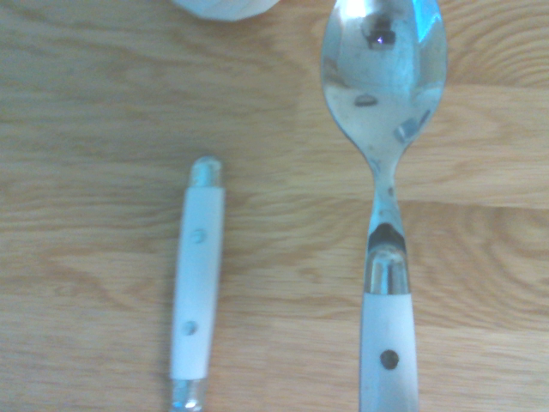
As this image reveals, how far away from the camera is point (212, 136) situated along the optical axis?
21.9cm

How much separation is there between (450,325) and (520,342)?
1.15 inches

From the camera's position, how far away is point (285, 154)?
218 millimetres

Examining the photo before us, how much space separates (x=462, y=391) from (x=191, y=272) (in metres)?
0.12

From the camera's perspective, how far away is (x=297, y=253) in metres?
0.21

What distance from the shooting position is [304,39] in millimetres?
222

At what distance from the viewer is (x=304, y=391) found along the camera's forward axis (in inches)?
8.35

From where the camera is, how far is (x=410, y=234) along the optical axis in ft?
0.71

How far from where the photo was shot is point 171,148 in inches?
8.59

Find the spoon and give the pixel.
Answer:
[385, 69]

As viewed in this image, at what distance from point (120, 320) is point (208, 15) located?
128 millimetres

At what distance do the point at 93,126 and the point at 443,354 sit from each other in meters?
0.17

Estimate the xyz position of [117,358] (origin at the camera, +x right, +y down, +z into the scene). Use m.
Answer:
(-0.064, 0.064, 0.212)

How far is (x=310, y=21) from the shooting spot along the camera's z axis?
22.3 cm

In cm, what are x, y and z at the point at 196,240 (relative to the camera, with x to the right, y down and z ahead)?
(-3.0, 1.5, 20.0)
